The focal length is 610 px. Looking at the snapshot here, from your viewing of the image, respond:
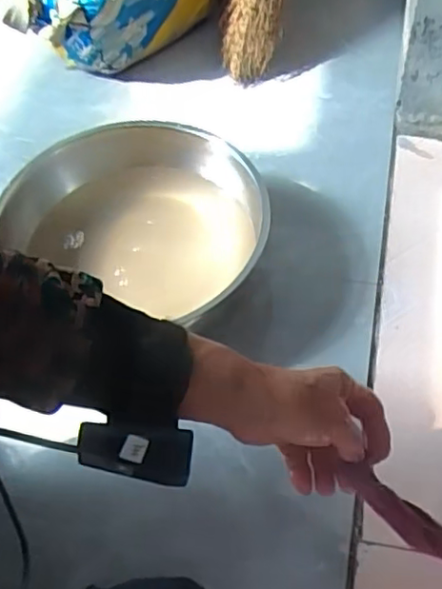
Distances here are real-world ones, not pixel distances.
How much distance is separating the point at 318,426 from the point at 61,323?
0.594ft

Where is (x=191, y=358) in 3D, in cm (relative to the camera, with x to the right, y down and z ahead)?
(-1.8, 4.1, 39.4)

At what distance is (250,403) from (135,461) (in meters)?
0.083

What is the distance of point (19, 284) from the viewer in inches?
13.84

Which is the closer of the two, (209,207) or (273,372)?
(273,372)

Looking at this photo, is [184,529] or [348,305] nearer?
[184,529]

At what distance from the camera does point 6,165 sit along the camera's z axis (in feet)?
3.143

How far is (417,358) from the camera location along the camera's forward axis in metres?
0.723

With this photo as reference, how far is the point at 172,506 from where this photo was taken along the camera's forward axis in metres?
0.651

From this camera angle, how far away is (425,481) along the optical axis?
0.635 metres

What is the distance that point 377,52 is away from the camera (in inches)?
40.34

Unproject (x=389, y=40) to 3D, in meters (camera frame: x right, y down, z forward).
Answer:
(0.284, -0.427, 1.034)

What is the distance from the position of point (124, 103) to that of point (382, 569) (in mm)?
827

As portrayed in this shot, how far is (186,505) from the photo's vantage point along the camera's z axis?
0.648m

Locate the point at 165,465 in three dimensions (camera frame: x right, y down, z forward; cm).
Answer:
(-3.4, 10.7, 37.9)

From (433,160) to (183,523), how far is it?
63.0cm

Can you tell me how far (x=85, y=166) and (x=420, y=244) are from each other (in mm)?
476

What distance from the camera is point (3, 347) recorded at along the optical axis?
1.156 feet

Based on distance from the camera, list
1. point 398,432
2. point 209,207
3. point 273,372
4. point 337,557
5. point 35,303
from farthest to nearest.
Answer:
point 209,207 → point 398,432 → point 337,557 → point 273,372 → point 35,303

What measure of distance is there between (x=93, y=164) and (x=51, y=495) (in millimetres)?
449

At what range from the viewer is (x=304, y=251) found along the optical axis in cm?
81.8

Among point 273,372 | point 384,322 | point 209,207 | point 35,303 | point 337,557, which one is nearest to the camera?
point 35,303

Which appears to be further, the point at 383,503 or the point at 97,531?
the point at 97,531
